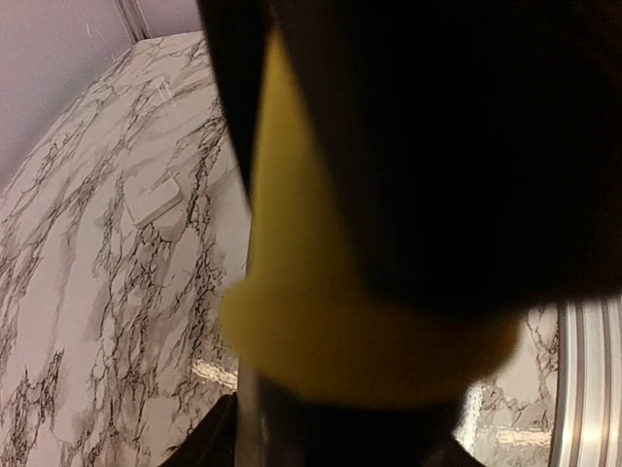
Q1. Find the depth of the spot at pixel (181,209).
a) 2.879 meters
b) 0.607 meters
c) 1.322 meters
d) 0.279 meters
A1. d

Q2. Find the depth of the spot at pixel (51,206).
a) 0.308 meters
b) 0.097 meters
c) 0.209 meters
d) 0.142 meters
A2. a

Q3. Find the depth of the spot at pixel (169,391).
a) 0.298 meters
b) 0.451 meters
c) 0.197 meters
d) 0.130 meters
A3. c

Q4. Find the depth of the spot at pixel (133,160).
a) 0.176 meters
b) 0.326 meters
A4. b

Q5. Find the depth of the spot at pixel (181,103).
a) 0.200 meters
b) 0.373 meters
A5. b

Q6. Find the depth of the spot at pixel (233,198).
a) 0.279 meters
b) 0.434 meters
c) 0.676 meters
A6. a

